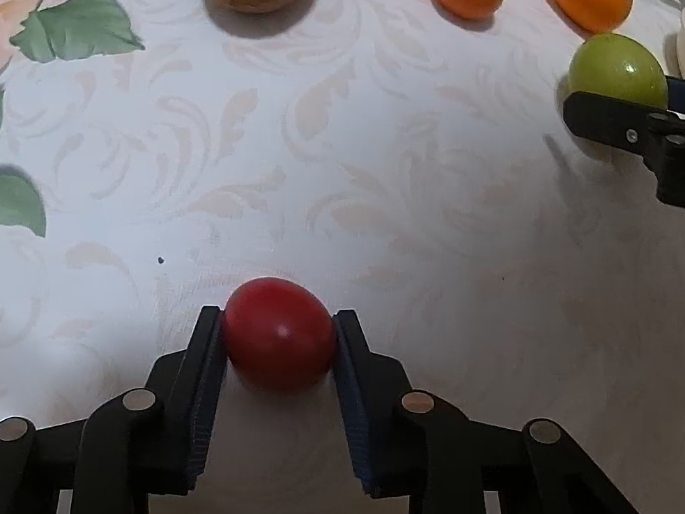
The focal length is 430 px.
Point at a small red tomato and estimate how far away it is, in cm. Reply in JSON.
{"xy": [279, 334], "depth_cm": 9.7}
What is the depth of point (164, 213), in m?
0.139
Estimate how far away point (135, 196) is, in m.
0.140
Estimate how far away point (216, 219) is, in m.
0.140
